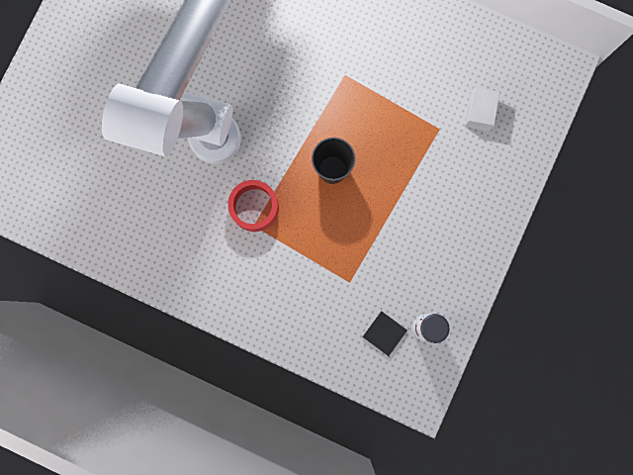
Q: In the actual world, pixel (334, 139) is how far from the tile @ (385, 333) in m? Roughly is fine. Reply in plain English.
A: Measured in 3D, the distance from pixel (334, 139) to the tile @ (385, 333) is 0.4 meters.
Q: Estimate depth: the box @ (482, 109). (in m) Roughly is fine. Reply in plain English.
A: In camera coordinates, the box @ (482, 109) has a depth of 1.5 meters.
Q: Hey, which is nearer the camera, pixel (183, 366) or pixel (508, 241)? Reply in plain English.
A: From the camera's viewpoint, the closer of pixel (183, 366) and pixel (508, 241) is pixel (508, 241).
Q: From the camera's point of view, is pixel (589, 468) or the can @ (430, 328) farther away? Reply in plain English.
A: From the camera's viewpoint, the farther of the can @ (430, 328) and pixel (589, 468) is pixel (589, 468).
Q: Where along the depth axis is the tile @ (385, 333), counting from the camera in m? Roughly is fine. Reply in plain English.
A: The range from the camera to the tile @ (385, 333) is 1.5 meters.
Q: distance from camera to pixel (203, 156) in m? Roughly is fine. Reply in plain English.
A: In camera coordinates, pixel (203, 156) has a depth of 1.5 meters.
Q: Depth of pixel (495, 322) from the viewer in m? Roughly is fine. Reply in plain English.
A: The estimated depth of pixel (495, 322) from the camera is 2.3 meters.
